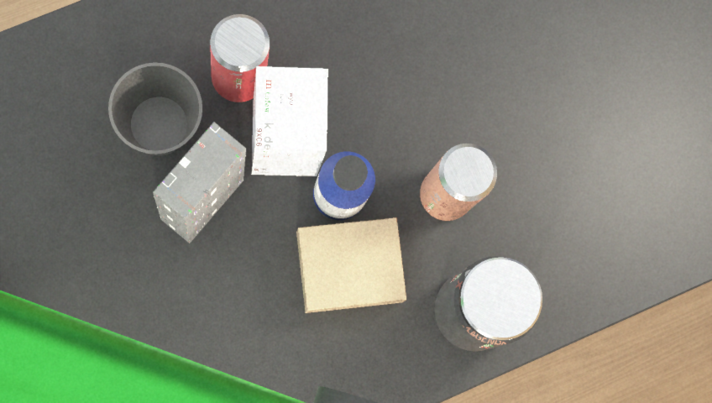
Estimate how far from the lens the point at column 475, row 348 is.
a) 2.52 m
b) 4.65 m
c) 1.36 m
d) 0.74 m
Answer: c
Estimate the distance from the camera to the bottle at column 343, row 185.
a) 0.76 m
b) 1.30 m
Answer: b
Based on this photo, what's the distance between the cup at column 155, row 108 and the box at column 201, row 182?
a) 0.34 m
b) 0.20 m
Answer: b
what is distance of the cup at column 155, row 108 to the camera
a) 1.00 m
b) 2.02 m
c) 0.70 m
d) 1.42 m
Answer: d
